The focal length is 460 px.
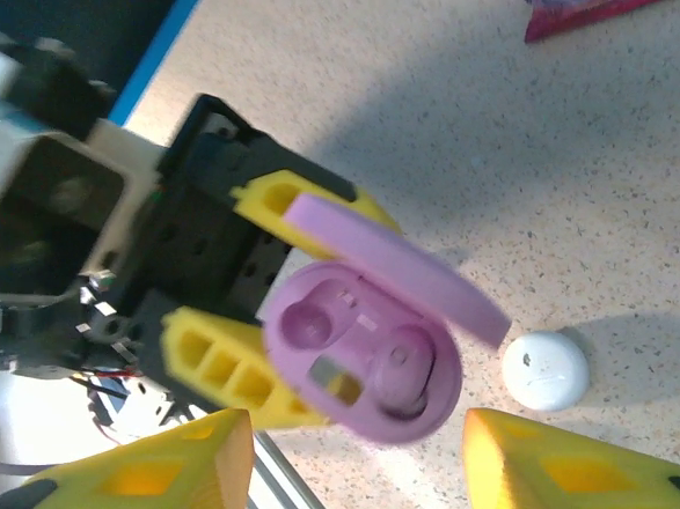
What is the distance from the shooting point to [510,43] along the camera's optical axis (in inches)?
13.91

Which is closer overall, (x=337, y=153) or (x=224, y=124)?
(x=224, y=124)

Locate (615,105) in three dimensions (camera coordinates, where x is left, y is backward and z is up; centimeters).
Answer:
(-18.7, -30.3, 10.1)

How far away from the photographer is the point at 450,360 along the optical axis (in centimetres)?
11.7

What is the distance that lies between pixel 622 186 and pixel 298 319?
0.258 m

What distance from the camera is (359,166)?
1.314ft

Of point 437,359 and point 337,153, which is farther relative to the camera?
point 337,153

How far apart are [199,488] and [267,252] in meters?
0.132

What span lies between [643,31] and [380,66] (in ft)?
0.667

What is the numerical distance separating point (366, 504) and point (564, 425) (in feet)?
0.498

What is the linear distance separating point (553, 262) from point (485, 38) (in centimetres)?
19.3

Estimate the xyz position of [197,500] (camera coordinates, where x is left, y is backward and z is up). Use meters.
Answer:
(0.020, -0.064, -0.035)

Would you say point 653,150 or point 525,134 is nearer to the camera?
point 653,150

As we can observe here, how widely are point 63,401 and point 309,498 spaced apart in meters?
0.370

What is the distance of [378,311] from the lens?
12.3cm

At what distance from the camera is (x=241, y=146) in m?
0.150

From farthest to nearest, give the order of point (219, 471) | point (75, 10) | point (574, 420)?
point (75, 10), point (574, 420), point (219, 471)

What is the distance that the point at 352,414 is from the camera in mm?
119

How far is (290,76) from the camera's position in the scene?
0.471 meters

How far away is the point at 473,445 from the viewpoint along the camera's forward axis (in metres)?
0.086

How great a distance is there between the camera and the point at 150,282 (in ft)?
0.522

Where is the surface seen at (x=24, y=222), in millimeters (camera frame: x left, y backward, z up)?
(73, -106, 7)

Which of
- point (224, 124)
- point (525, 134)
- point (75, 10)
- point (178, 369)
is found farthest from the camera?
point (75, 10)
